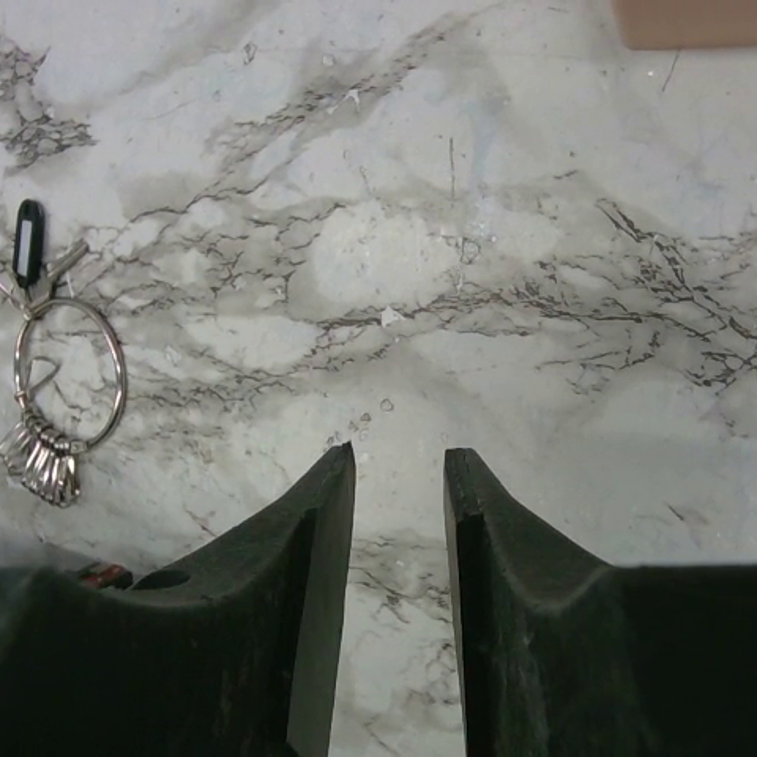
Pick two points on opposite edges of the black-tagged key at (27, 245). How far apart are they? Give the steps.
Physical size ~ 4.7 cm
Edge pixels: (25, 289), (31, 201)
Size in pixels = sqrt((31 - 25)**2 + (289 - 201)**2) = 88 px
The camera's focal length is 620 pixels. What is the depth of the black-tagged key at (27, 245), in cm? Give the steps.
Depth = focal length * physical size / size in pixels = 620 * 4.7 / 88 = 33.1 cm
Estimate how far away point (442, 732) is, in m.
0.270
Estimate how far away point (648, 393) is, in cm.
21.9
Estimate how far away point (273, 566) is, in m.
0.077
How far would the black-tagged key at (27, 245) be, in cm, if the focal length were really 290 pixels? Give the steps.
Depth = focal length * physical size / size in pixels = 290 * 4.7 / 88 = 15.5 cm
